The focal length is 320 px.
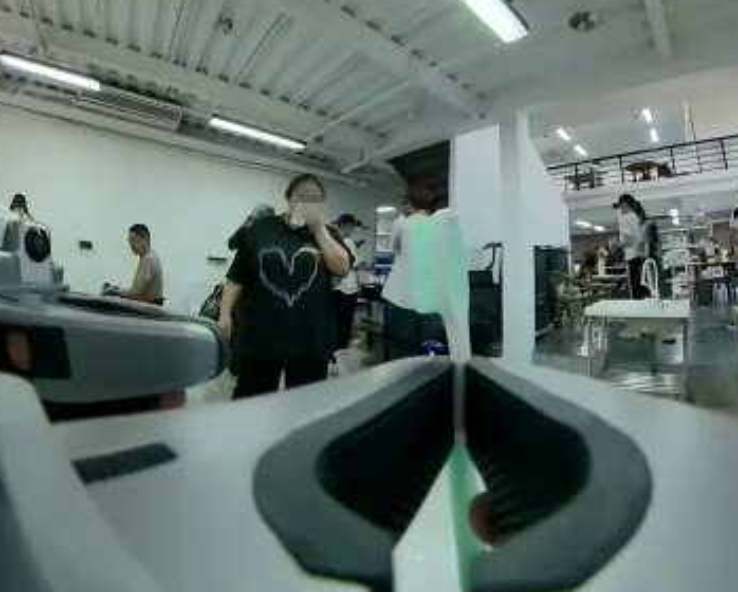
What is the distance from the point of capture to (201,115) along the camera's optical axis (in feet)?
10.590

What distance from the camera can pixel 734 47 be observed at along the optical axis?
29.79 inches

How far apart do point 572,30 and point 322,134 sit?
9.013ft

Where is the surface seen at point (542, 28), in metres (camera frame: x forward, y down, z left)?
(1.390, -1.735, -1.069)

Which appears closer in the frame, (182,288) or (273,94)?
(273,94)

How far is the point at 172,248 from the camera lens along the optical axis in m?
3.947

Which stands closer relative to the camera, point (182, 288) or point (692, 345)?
point (692, 345)

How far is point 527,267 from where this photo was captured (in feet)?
7.813

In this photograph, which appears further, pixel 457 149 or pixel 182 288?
pixel 182 288

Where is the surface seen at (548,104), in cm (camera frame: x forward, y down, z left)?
(196.7, -151.2, -140.9)

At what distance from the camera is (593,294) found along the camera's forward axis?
8.155ft

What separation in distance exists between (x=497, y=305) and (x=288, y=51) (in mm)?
2726

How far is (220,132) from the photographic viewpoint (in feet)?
12.539

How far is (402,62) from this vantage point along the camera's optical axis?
6.315 feet

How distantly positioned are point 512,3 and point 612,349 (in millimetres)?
2708

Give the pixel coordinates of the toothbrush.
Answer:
(459, 523)

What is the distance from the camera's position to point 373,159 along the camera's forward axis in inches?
144.13

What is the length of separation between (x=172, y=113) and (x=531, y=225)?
3.959 metres
